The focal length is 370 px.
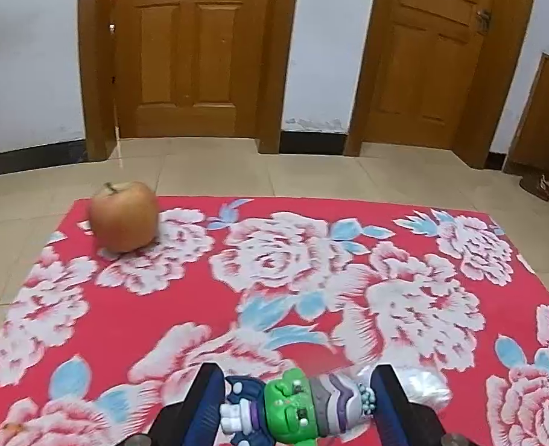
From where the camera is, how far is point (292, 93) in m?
1.746

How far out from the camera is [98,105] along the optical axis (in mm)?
1611

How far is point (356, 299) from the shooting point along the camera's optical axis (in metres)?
0.308

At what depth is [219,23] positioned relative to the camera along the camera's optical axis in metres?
1.681

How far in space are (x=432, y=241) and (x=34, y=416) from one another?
16.44 inches

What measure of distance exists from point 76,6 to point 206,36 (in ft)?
2.253

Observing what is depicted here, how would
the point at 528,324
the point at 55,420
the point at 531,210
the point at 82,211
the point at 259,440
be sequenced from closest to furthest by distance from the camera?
the point at 259,440 → the point at 55,420 → the point at 528,324 → the point at 82,211 → the point at 531,210

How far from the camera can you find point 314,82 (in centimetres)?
172.7

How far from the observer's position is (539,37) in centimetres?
161.2

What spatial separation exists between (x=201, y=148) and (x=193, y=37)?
600 millimetres

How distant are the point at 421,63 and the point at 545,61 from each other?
32.65 inches

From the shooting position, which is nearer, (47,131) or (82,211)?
(82,211)

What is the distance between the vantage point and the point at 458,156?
7.325ft

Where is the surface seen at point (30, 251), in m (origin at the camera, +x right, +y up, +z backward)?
(-0.905, -0.072, -1.156)

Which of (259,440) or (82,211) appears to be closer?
(259,440)

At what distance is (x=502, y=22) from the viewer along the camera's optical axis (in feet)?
5.490

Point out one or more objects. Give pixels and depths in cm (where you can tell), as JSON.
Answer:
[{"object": "crumpled clear plastic bag", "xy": [418, 388]}, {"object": "apple", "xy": [123, 216], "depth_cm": 30.9}, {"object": "desk", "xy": [198, 301], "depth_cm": 29.4}]

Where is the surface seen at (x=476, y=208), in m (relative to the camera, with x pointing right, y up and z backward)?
(1.002, 0.100, -1.663)
